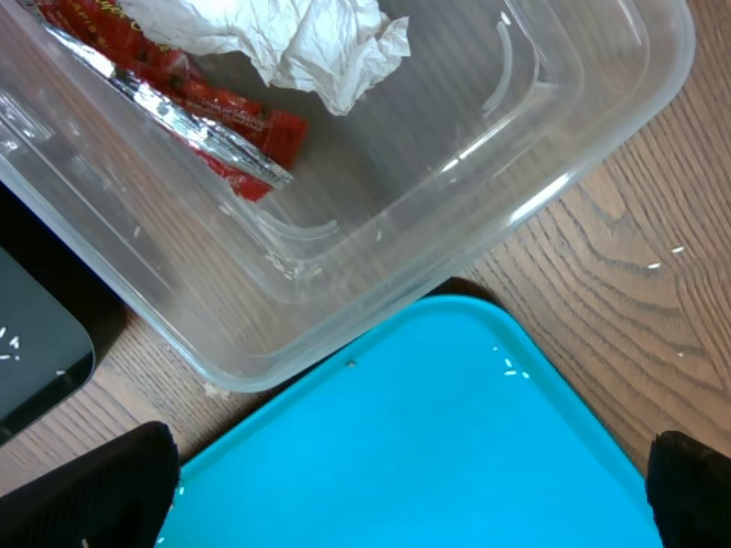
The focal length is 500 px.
Find the depth of the spot at pixel [440, 519].
(A) 31 cm (B) 17 cm
Answer:
(A) 31 cm
Looking at this photo, what's the depth of the spot at pixel [344, 516]?
(A) 31 cm (B) 57 cm (C) 103 cm
Answer:
(A) 31 cm
Distance of the spot at pixel [270, 335] from the lens?
(A) 28 cm (B) 62 cm
Answer:
(A) 28 cm
